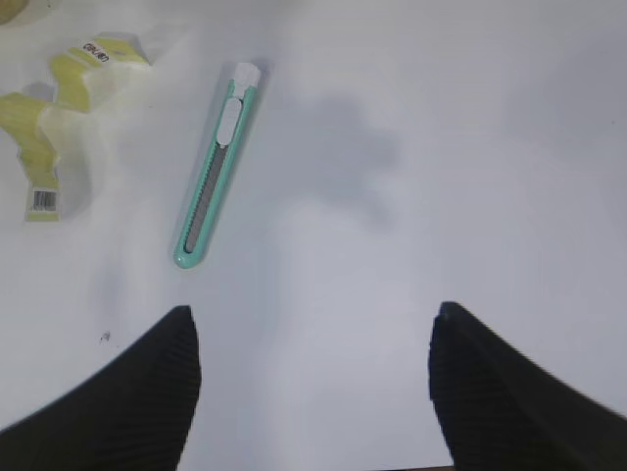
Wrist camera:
the teal knife span across - 0.7 inches.
length (the teal knife) - 5.0 inches.
the teal knife observed depth - 11.2 inches.
